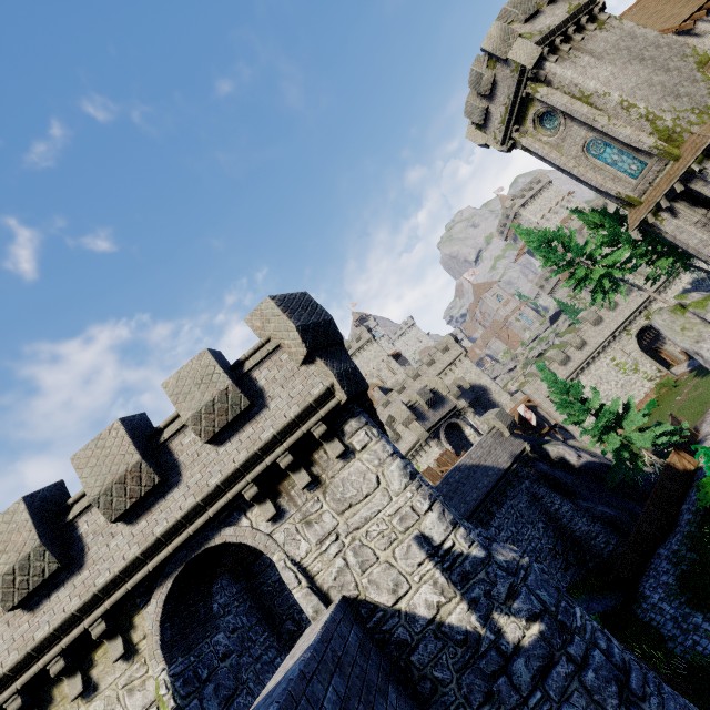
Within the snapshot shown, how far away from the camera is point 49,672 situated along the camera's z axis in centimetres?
745

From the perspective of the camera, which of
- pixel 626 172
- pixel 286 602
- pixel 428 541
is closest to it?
pixel 428 541

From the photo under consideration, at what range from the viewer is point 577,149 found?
23.6 meters

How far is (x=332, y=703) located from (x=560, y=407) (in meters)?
25.3

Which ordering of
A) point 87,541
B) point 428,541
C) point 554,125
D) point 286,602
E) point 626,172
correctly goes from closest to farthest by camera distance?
1. point 428,541
2. point 87,541
3. point 286,602
4. point 626,172
5. point 554,125

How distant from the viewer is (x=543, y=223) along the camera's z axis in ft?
238

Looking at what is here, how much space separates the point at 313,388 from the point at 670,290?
5701 cm

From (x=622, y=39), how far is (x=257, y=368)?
97.8ft

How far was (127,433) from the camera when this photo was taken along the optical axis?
8.01 metres

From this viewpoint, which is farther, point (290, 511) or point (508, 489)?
point (508, 489)

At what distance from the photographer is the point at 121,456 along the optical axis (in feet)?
25.6

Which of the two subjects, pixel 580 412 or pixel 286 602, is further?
pixel 580 412

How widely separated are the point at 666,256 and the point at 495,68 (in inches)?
765

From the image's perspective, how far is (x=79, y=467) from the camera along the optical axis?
7867 mm

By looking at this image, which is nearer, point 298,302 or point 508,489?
point 298,302

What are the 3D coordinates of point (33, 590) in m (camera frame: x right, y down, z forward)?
(-6.68, 4.90, 7.38)

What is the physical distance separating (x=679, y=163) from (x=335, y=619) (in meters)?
27.3

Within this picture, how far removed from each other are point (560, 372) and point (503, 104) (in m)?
31.2

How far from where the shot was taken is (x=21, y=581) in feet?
24.1

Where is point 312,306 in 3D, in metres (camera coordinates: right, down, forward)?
(-1.11, -1.25, 9.22)

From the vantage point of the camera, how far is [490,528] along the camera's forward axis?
22484mm

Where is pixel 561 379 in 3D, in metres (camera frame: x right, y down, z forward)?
(14.44, 1.74, 24.78)

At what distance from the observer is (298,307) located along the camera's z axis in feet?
29.2
